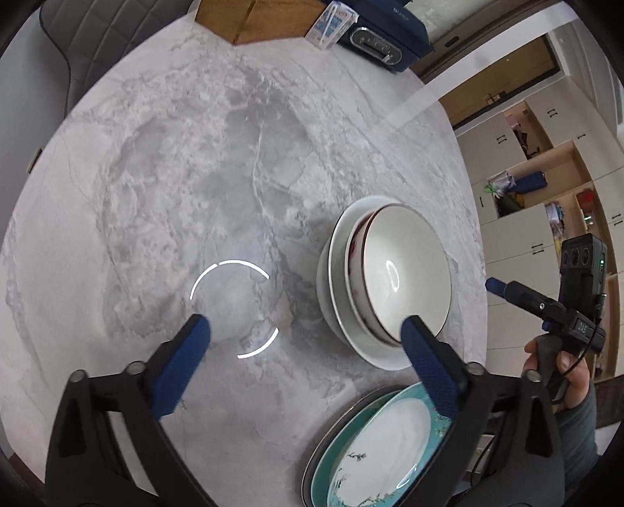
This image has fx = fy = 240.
Operator: How much distance separates the camera from pixel [238, 278]?
Robot: It's about 8.6 in away.
Operator: Less than 3.9 in between the lens and pixel [222, 410]? (Y/N)
Robot: N
Operator: is pixel [200, 183] further away than 5 in from cam
(Y/N)
Robot: Y
